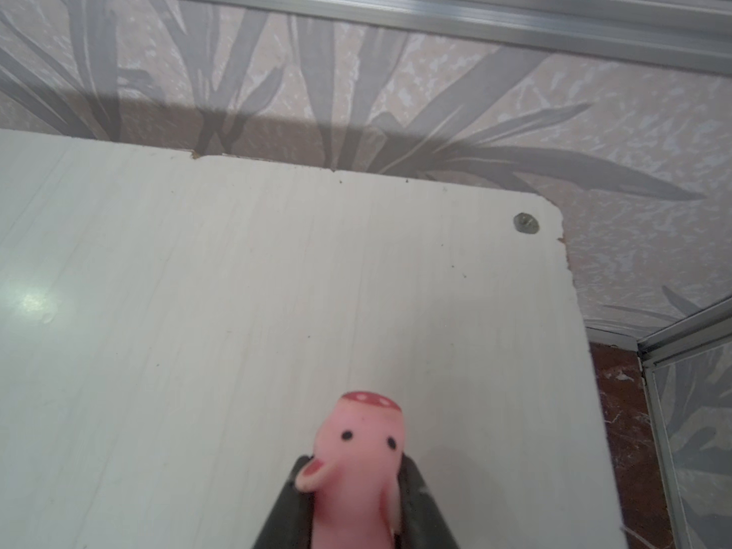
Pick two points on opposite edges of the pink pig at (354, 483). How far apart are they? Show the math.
Real size ≈ 2.5 cm
Opposite edges: (295, 481), (398, 486)
Size in pixels = √((398 − 295)² + (486 − 481)²) = 103 px
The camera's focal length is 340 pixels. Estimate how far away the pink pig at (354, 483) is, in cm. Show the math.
Depth = focal length × real size ÷ size in pixels = 340 × 2.5 ÷ 103 = 8.3 cm
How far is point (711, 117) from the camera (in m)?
0.265
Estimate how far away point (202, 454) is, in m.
0.120
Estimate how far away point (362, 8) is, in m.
0.223
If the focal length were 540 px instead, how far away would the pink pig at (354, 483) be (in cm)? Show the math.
Depth = focal length × real size ÷ size in pixels = 540 × 2.5 ÷ 103 = 13.1 cm
